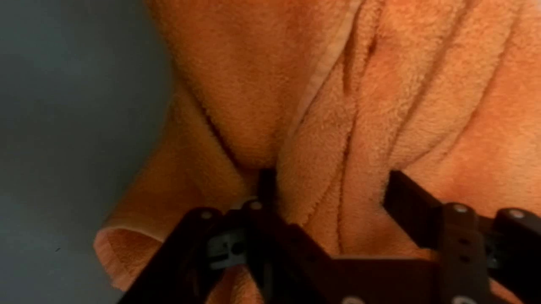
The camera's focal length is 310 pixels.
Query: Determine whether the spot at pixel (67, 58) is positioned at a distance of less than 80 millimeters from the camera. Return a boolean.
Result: false
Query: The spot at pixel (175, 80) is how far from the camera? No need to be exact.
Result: Somewhere near 145 millimeters.
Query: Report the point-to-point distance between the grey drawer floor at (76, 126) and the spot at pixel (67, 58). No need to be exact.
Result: 36 millimeters or so.
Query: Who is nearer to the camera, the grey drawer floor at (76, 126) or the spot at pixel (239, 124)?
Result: I'd say the spot at pixel (239, 124).
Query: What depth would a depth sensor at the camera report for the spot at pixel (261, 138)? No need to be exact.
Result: Roughly 143 millimeters.
